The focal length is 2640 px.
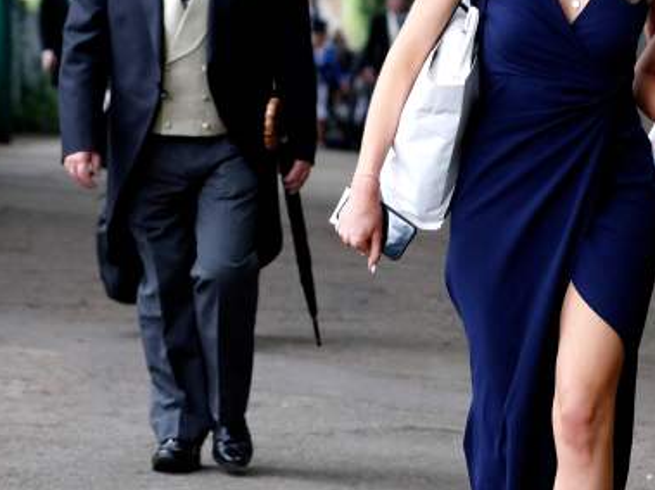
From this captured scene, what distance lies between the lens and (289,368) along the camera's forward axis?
34.9ft

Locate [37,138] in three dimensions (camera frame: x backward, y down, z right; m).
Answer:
(-33.46, -1.34, -3.66)

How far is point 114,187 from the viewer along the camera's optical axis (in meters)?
8.20

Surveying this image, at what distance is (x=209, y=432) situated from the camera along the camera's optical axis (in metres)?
8.33

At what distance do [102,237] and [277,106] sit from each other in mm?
715

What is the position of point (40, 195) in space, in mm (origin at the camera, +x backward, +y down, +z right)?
(-19166, -356, -2072)

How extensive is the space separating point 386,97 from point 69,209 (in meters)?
12.8

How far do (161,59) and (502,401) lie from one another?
2.97m

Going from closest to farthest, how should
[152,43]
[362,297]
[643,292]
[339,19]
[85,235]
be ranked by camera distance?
[643,292]
[152,43]
[362,297]
[85,235]
[339,19]

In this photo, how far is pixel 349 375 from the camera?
10.5m

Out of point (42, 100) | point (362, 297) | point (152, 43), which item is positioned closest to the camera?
point (152, 43)

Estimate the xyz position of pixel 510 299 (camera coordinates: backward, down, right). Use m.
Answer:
(-5.32, 0.11, 0.37)

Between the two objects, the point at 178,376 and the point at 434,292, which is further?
the point at 434,292

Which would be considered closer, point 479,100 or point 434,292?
point 479,100

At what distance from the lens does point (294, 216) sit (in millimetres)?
8935

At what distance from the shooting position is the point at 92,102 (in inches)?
318

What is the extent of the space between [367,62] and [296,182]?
24078 mm

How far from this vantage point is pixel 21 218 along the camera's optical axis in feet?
55.8

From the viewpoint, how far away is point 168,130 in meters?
8.10

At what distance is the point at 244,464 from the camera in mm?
8084

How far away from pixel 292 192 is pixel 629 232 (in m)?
3.38

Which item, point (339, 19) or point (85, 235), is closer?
point (85, 235)

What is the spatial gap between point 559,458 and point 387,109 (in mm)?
778
